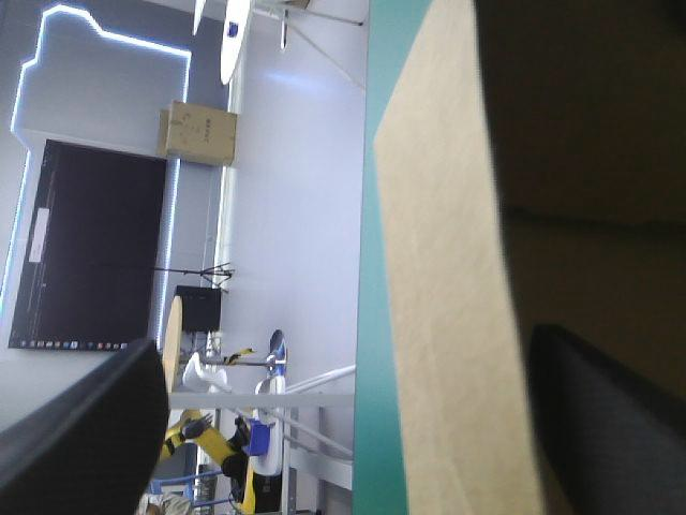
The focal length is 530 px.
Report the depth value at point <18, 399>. approximately 458.7 cm
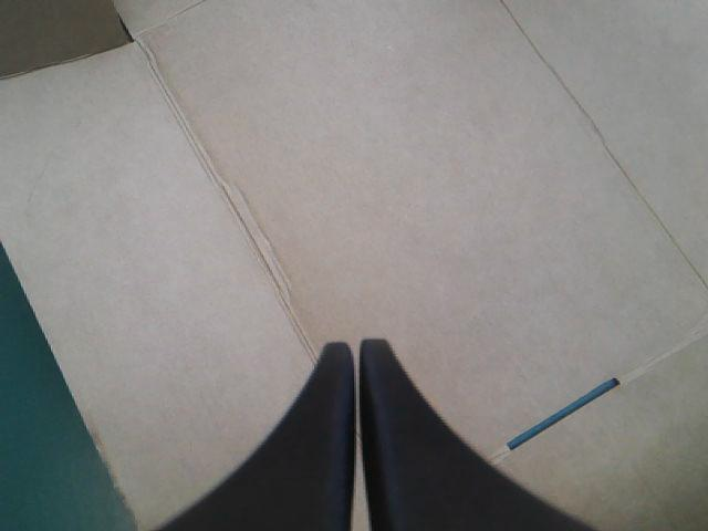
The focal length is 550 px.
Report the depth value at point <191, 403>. approximately 26.7 cm
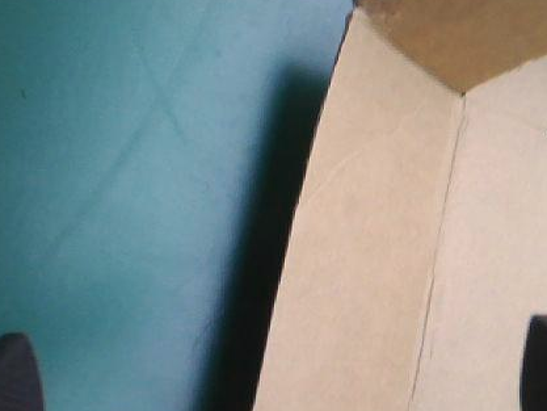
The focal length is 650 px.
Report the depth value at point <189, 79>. approximately 28.2 cm
